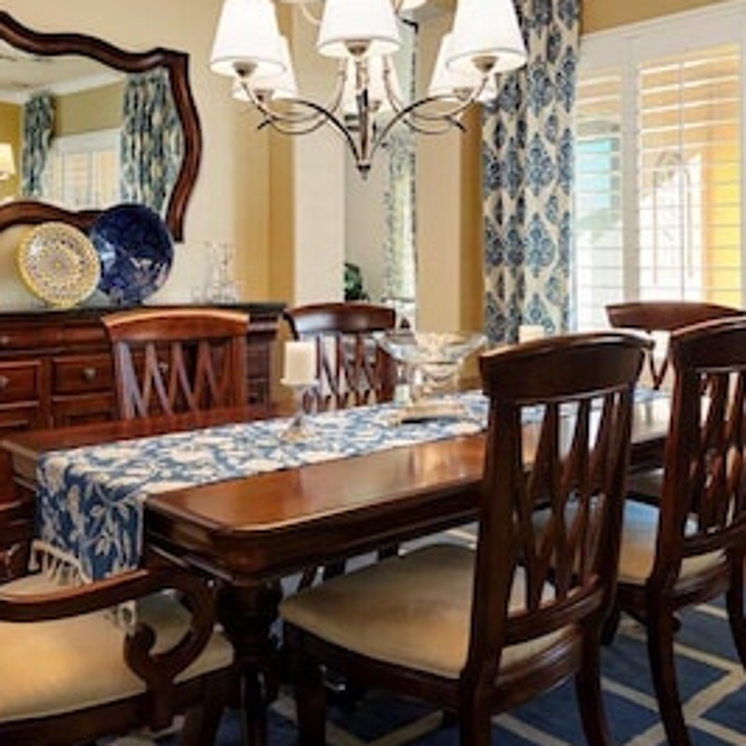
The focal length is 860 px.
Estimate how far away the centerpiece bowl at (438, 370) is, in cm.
232.4
